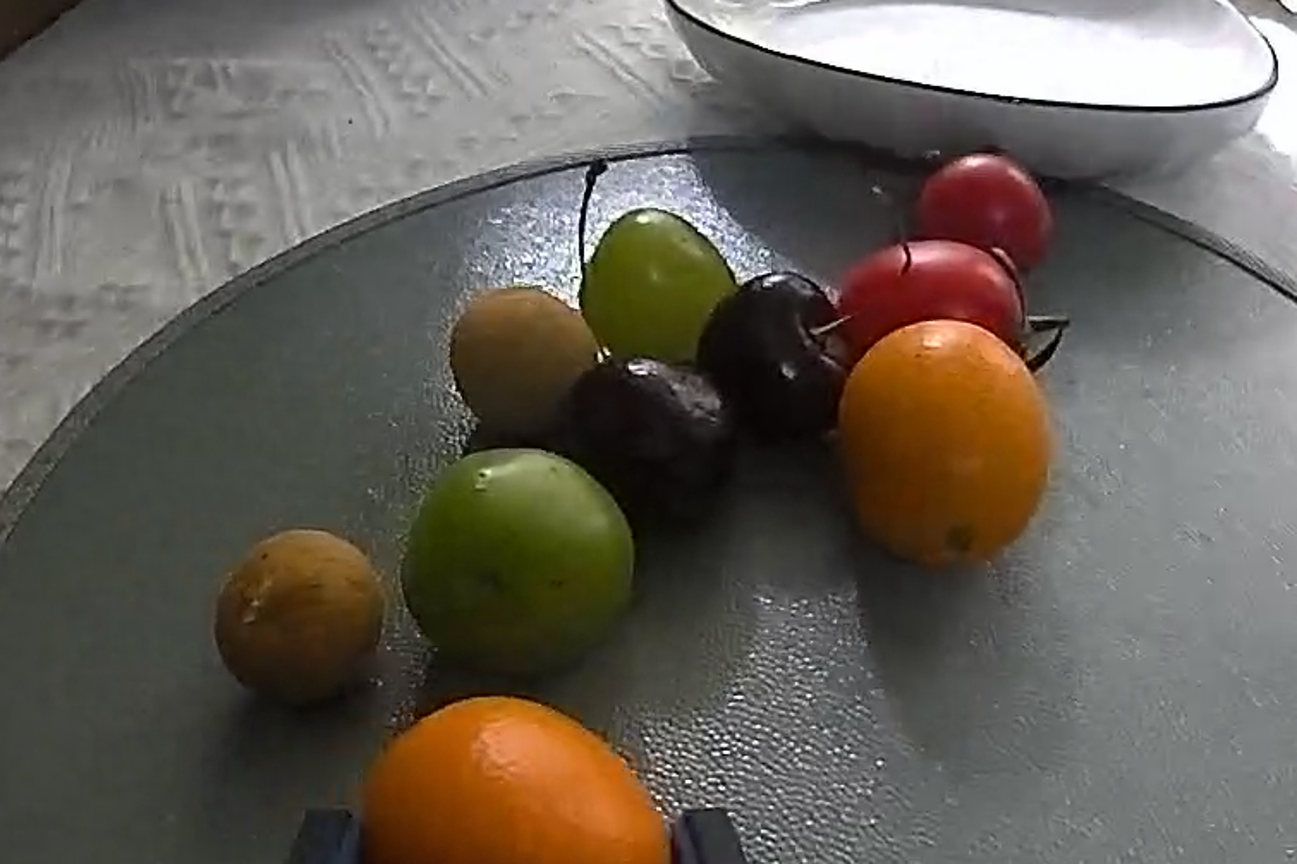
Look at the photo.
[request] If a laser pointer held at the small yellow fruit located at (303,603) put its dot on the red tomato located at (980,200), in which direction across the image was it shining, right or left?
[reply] right
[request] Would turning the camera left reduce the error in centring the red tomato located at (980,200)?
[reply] no
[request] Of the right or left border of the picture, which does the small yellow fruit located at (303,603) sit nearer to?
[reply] left
